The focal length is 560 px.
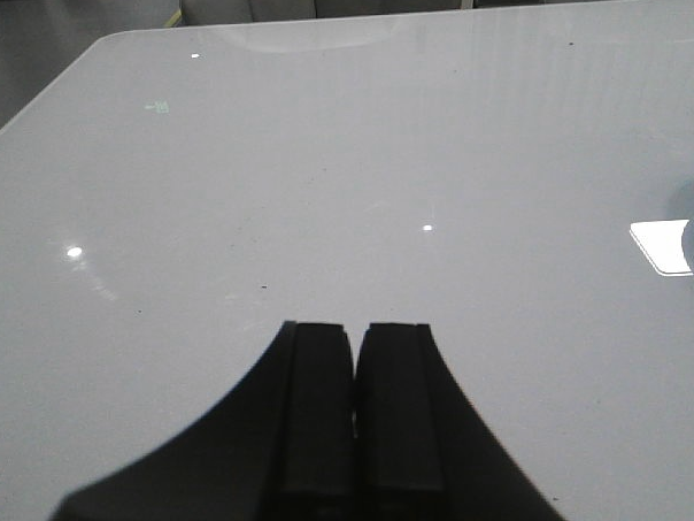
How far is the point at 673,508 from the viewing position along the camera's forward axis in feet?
0.76

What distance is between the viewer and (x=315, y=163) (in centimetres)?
47.7

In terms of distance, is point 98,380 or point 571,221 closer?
point 98,380

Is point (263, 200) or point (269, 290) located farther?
point (263, 200)

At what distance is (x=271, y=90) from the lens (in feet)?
2.02

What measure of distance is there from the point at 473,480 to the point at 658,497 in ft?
0.69

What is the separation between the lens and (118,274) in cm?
37.6

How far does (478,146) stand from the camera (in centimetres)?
48.4

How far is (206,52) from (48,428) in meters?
0.58

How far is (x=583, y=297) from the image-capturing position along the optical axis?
1.082 ft

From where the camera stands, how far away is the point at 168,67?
27.38 inches

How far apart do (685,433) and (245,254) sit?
0.879 feet

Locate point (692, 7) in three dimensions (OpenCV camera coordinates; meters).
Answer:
(0.481, -0.352, 0.770)

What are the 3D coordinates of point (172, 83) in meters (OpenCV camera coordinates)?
(-0.201, -0.205, 0.650)

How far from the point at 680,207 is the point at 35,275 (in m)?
0.44

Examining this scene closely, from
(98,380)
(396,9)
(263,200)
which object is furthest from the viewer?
(396,9)

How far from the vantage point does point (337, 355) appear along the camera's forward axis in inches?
4.06

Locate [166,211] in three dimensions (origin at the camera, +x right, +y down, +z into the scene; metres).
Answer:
(-0.138, -0.038, 0.433)

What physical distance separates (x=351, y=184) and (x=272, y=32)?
1.460 ft

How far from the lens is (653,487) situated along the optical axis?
240 millimetres

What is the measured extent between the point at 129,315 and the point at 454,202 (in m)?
0.23

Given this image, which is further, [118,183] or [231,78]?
[231,78]

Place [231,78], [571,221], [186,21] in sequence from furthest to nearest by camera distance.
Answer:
[186,21]
[231,78]
[571,221]
